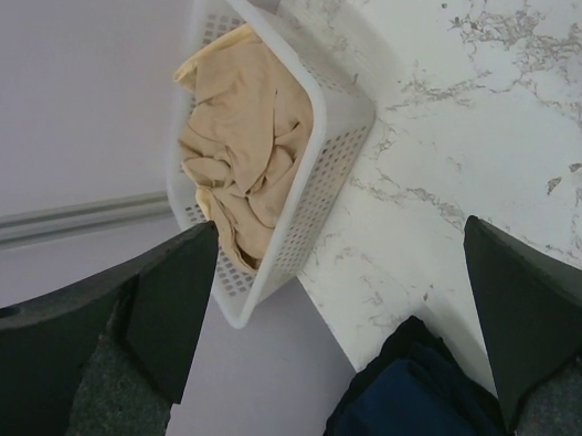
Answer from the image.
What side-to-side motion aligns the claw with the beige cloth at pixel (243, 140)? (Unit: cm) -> Left by 11.8 cm.
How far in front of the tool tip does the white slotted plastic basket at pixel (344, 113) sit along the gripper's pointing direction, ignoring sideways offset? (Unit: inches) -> 8.0 in.
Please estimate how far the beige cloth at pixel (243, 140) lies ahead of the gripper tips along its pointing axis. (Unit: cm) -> 27.9 cm.
